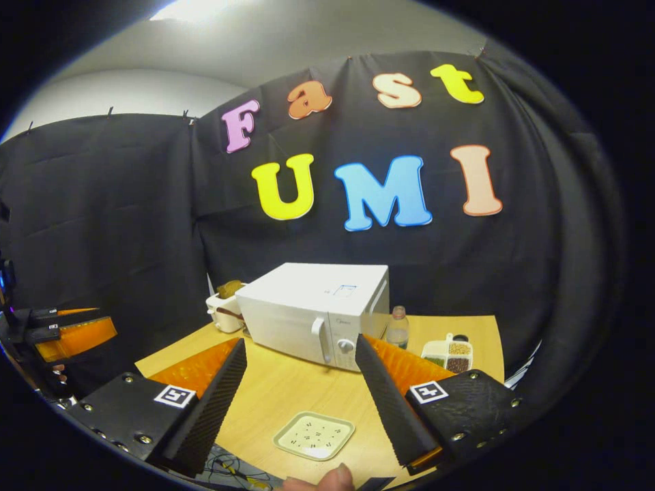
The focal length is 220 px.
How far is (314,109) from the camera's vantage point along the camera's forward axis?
84.4 cm

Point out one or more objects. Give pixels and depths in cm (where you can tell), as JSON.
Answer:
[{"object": "white microwave oven", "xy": [314, 314], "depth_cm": 49.4}, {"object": "pale square plate", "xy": [314, 435]}]

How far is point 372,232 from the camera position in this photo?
864 mm

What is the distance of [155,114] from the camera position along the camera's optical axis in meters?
0.882

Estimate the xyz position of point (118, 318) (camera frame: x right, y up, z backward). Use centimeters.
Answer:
(-121.3, -49.0, -76.6)

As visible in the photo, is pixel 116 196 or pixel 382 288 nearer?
pixel 382 288

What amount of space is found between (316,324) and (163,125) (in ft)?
5.450

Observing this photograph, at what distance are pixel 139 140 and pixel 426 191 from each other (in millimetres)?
1615

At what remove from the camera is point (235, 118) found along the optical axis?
3.320 feet

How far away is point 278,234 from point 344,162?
490 millimetres

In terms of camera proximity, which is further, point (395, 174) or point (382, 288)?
point (395, 174)

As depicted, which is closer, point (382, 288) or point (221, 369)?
point (221, 369)

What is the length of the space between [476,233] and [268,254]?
0.958 meters

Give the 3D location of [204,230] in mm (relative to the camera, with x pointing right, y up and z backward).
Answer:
(-774, 111, -1225)

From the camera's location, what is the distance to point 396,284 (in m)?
0.855

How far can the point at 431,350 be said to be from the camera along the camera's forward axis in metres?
0.514

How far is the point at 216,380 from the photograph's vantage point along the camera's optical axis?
0.079m

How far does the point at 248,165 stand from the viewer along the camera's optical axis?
1.034 meters
